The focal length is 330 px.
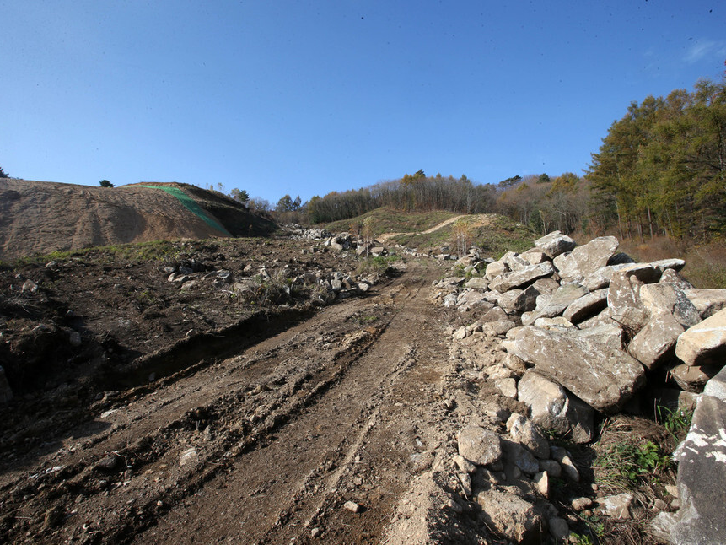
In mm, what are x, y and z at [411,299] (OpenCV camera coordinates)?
(1326, 748, 9155)

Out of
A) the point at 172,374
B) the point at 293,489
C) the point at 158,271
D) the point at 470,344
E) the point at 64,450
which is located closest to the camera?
the point at 293,489

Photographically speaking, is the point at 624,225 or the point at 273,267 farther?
the point at 624,225

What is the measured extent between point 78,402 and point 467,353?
5.15m

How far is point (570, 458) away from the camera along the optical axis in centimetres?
300

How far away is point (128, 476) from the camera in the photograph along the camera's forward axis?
260 cm

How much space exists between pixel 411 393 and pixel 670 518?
2259 millimetres

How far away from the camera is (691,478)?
7.89 feet

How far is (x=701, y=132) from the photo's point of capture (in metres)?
15.3

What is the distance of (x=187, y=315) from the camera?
235 inches

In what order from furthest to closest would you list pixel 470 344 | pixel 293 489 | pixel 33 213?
pixel 33 213, pixel 470 344, pixel 293 489

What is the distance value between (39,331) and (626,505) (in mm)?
6512

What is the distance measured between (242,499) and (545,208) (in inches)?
1583

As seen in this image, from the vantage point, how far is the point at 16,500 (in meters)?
2.35

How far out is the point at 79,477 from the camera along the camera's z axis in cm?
256

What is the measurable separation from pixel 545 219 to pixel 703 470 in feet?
119

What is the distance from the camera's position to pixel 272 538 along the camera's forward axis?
207 centimetres

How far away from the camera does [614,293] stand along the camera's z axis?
14.2ft

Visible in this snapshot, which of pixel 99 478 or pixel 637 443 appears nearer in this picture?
pixel 99 478

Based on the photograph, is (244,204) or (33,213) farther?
(244,204)

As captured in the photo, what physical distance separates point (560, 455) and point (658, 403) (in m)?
1.33

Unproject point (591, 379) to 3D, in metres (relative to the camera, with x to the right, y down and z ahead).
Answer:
(2.31, 1.08, 3.45)

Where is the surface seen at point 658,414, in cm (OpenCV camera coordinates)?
(286, 138, 333)
